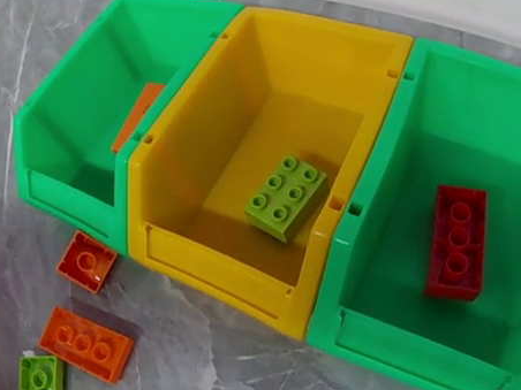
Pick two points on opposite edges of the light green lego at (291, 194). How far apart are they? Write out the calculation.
Real span ≈ 5.1 cm
Edge pixels: (263, 230), (313, 167)
Apparent span = √((313 − 263)² + (230 − 167)²) = 80 px
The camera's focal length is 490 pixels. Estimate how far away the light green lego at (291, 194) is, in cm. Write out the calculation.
Distance from the camera = focal length × real span / apparent span = 490 × 5.1 / 80 = 31.2 cm
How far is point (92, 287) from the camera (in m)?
0.309
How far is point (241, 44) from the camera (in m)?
0.311
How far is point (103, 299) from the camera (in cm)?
32.0
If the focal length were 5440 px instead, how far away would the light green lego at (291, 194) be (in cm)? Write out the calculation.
Distance from the camera = focal length × real span / apparent span = 5440 × 5.1 / 80 = 346.8 cm
